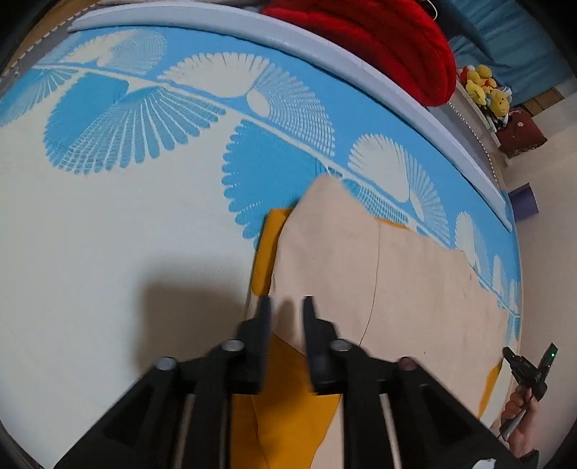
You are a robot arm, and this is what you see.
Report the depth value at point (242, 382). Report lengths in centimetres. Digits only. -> 6.3
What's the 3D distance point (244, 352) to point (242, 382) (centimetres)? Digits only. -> 1.3
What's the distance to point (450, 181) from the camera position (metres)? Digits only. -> 0.443
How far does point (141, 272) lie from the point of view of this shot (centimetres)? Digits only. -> 15.3
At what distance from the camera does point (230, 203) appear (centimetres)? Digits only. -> 20.2
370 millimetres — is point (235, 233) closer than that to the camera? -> yep
